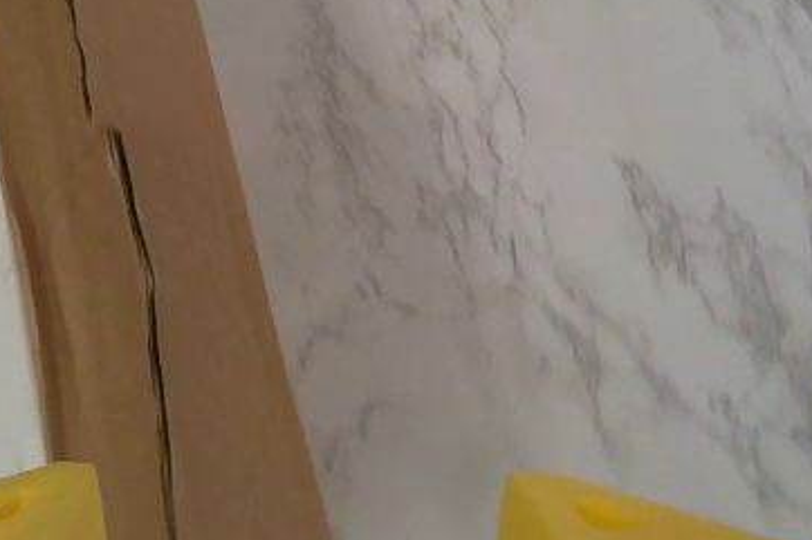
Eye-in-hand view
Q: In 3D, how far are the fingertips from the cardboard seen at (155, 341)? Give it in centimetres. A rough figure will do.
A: 10 cm
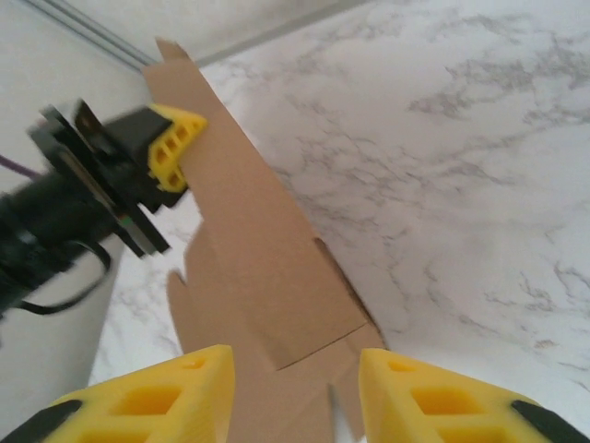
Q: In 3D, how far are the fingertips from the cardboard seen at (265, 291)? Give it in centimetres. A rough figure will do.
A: 7 cm
